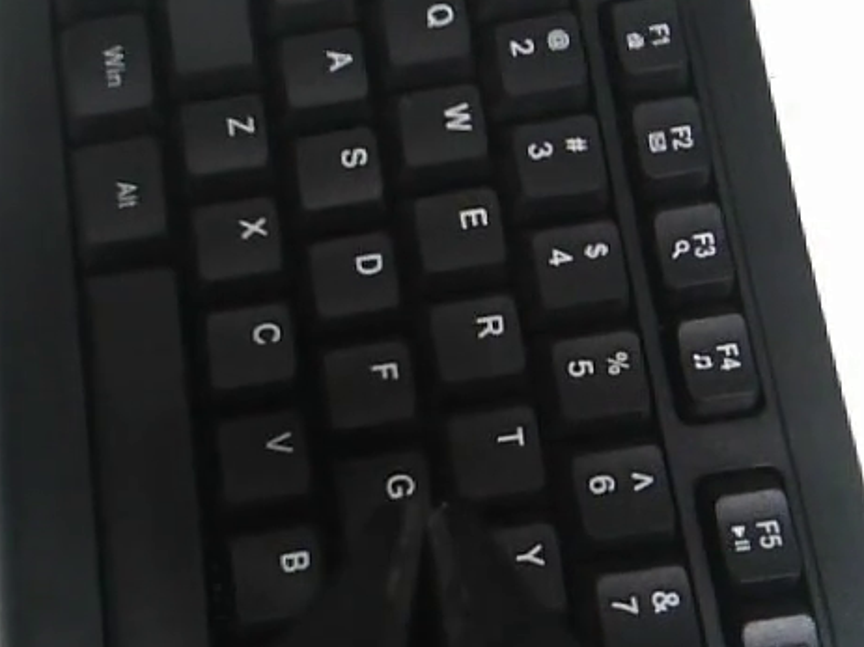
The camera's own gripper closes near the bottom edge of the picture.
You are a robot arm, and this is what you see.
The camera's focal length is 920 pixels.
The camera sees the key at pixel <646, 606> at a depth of 142 millimeters.
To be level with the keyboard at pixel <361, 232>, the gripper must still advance 54 millimeters.
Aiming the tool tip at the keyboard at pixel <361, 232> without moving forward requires 10 millimeters left and 40 millimeters up.
